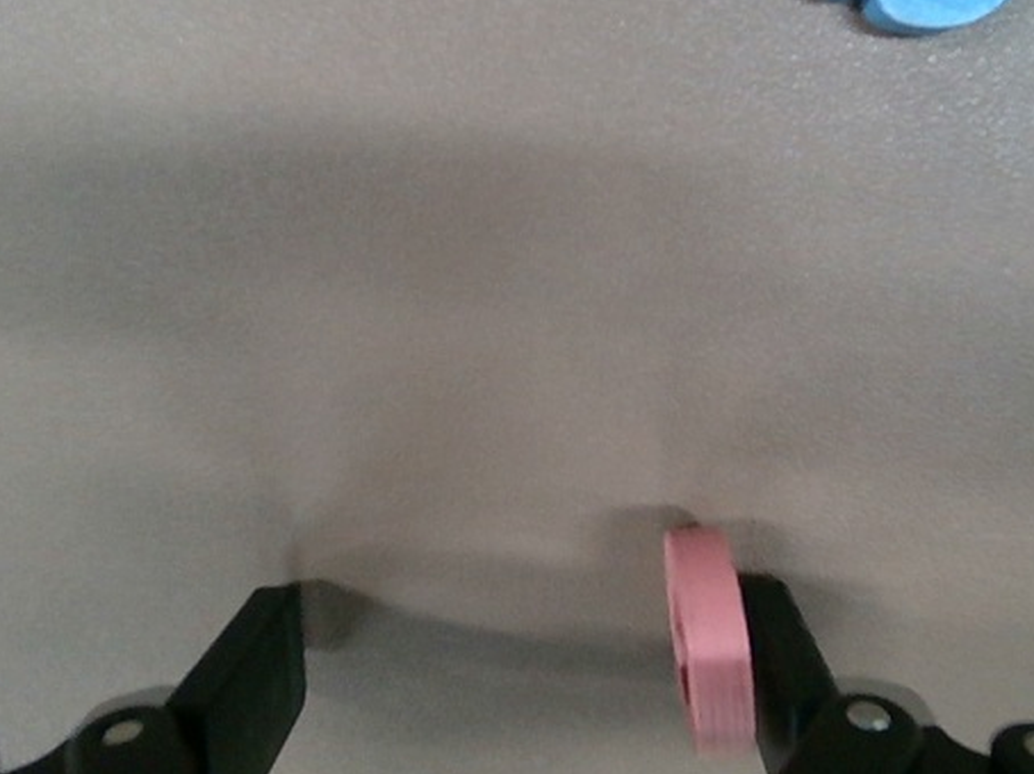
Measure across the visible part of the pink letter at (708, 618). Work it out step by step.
Actual span ≈ 3.2 cm
Edges: (696, 524), (725, 750)
Span in the image = sqrt((725 - 696)^2 + (750 - 524)^2) = 228 px
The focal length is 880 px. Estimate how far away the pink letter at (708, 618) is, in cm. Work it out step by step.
Depth = focal length * actual span / span in the image = 880 * 3.2 / 228 = 12.4 cm
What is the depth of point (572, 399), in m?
0.14
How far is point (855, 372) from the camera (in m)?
0.14
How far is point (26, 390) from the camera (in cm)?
14.6
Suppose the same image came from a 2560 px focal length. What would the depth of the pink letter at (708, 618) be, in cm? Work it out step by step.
Depth = focal length * actual span / span in the image = 2560 * 3.2 / 228 = 35.9 cm
